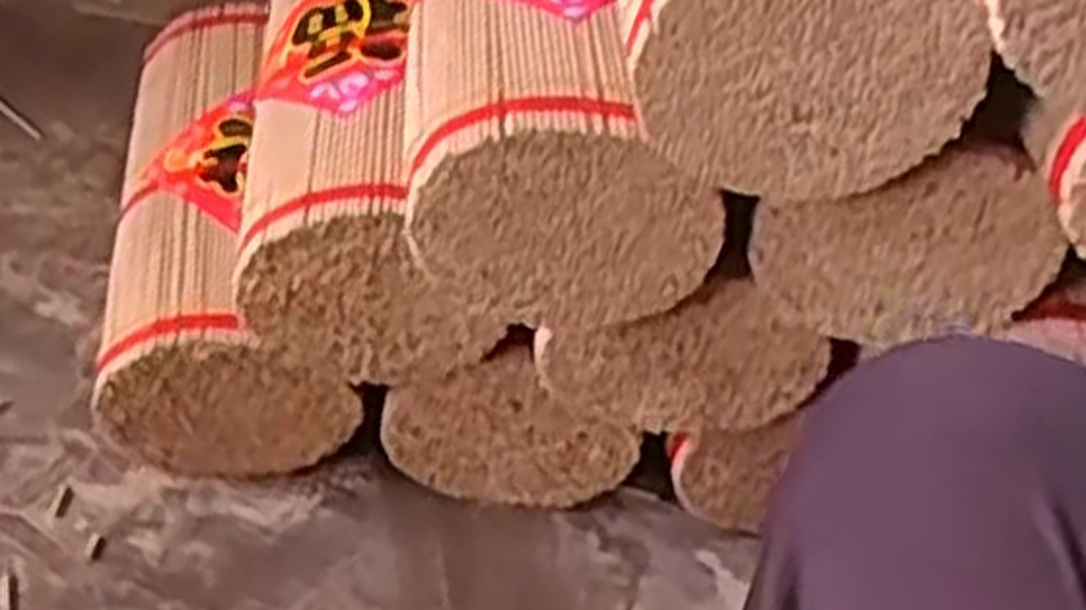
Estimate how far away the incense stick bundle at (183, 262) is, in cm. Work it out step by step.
Opposite edges: (168, 23), (280, 475)
Actual size ≈ 29.5 cm
Apparent size = √((280 - 168)² + (475 - 23)²) = 466 px
Focal length ≈ 1480 px
Distance = focal length × actual size / apparent size = 1480 × 29.5 / 466 = 93.7 cm
